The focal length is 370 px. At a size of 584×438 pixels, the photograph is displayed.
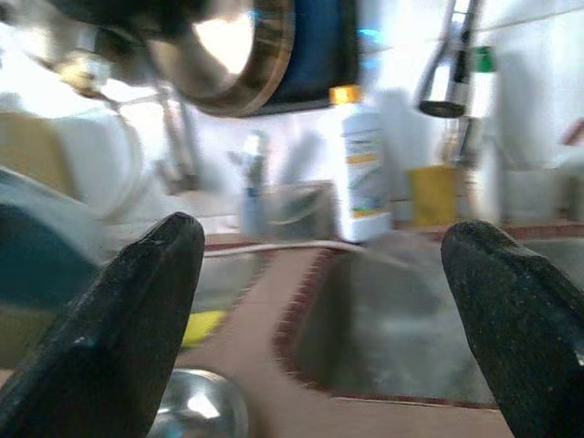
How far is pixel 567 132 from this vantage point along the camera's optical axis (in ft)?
1.686

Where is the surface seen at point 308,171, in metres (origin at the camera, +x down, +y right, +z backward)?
(-0.074, 0.028, -0.636)

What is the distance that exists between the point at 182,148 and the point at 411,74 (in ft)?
1.362

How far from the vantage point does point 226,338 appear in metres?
0.351

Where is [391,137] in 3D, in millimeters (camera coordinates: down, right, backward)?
(-122, 156, -584)

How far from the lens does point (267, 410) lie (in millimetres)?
251

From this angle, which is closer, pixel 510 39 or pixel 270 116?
pixel 510 39

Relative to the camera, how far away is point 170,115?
2.168ft

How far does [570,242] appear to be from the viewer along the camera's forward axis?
1.552ft

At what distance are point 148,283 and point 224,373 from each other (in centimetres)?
26.2

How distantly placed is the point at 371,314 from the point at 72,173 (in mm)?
680

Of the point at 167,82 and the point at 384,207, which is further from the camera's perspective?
the point at 167,82

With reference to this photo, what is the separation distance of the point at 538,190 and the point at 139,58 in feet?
2.154

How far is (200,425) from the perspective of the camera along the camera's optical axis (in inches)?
9.18

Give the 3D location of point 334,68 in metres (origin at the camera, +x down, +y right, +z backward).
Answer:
(-0.214, 0.061, -0.542)

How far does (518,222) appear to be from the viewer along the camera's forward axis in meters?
0.513

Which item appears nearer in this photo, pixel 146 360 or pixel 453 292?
pixel 146 360

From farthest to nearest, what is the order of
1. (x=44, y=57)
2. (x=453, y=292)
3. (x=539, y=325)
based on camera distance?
(x=44, y=57), (x=453, y=292), (x=539, y=325)

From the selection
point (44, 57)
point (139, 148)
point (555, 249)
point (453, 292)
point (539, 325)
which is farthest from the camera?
point (139, 148)

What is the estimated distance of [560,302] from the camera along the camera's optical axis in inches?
2.42

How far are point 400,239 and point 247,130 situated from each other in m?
0.319

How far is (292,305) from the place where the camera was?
0.399 m

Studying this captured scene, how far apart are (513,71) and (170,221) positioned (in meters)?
0.578
